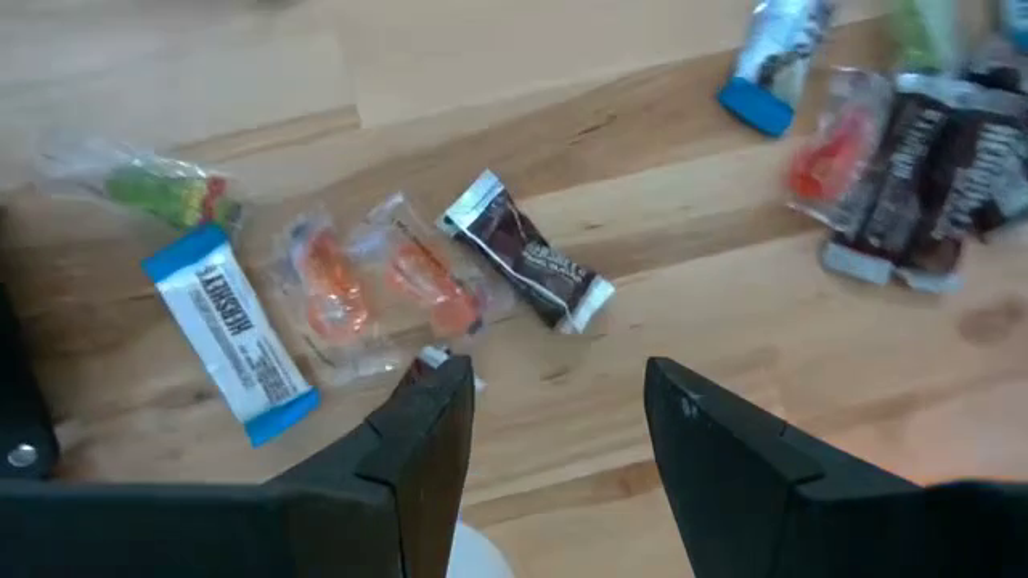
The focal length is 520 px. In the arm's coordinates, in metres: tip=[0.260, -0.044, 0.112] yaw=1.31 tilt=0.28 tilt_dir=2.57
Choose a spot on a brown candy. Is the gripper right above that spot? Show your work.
Brown candy: pixel (530, 264)
Spot straight below the gripper: (517, 312)
Gap right in the image ≈ 0.005 m
Gap up in the image ≈ 0.022 m
Image right, in the arm's axes = (cos(yaw), sin(yaw)) = (cos(1.31), sin(1.31)) = (0.258, 0.966)
Image up, in the arm's axes = (-sin(yaw), cos(yaw)) = (-0.966, 0.258)
Move = gap right * image right + gap up * image up = 0.005 * (0.258, 0.966) + 0.022 * (-0.966, 0.258) = (-0.020, 0.011) m
Target = tip + move = (0.260, -0.044) + (-0.020, 0.011) = (0.240, -0.033) m
Length of the move = sqrt((-0.020)^2 + 0.011^2) = 0.023 m
Lined up (within 0.02 m)? 0.023 >= 0.02, so no
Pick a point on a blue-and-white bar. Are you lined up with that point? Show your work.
Blue-and-white bar: pixel (233, 328)
Spot straight below the gripper: (517, 312)
Gap right in the image ≈ -0.119 m
Gap up in the image ≈ -0.004 m
Image right, in the arm's axes = (cos(yaw), sin(yaw)) = (cos(1.31), sin(1.31)) = (0.258, 0.966)
Image up, in the arm's axes = (-sin(yaw), cos(yaw)) = (-0.966, 0.258)
Move = gap right * image right + gap up * image up = -0.119 * (0.258, 0.966) + (-0.004) * (-0.966, 0.258) = (-0.027, -0.116) m
Target = tip + move = (0.260, -0.044) + (-0.027, -0.116) = (0.233, -0.160) m
Length of the move = sqrt((-0.027)^2 + (-0.116)^2) = 0.119 m
Lined up (within 0.02 m)? 0.119 >= 0.02, so no
